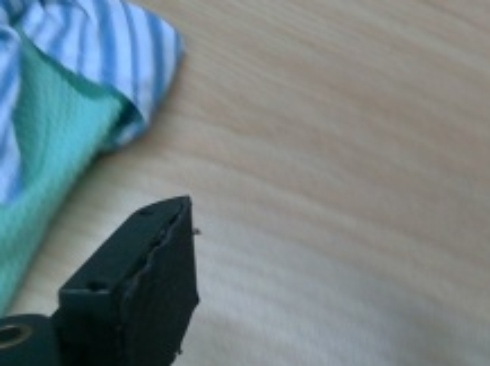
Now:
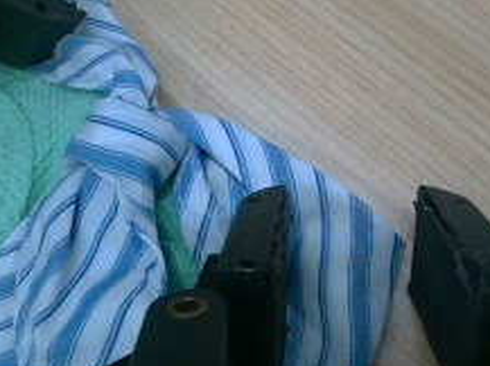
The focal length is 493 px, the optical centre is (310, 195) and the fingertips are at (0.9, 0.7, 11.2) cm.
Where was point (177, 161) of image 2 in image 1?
[23, 1]
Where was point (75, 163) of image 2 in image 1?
out of view
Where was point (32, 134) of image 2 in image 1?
out of view
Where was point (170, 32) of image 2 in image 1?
out of view
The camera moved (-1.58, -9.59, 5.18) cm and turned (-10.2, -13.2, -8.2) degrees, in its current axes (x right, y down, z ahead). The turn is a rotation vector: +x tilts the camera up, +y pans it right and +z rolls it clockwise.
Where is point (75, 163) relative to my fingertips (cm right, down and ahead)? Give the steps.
Same point in image 1: out of view, so can't triangulate
Depth ≈ 11.7 cm
Right of the camera = (x − centre x) × depth / focal length = (75 − 310) × 11.7 / 493 = -5.6 cm
Down from the camera = (y − centre y) × depth / focal length = (163 − 195) × 11.7 / 493 = -0.8 cm
From the fingertips = (right, down, depth) − fingertips = (-5.6, -0.8, 11.7) − (0.9, 0.7, 11.2) = (-6.5, -1.5, 0.5) cm
Between the fingers? no
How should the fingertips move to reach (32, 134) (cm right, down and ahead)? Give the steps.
Same point in image 1: out of view, so can't triangulate
Depth ≈ 12.6 cm
Right of the camera = (x − centre x) × depth / focal length = (32 − 310) × 12.6 / 493 = -7.1 cm
Down from the camera = (y − centre y) × depth / focal length = (134 − 195) × 12.6 / 493 = -1.6 cm
From the fingertips = (right, down, depth) − fingertips = (-7.1, -1.6, 12.6) − (0.9, 0.7, 11.2) = (-8.0, -2.3, 1.4) cm
Between the fingers? no
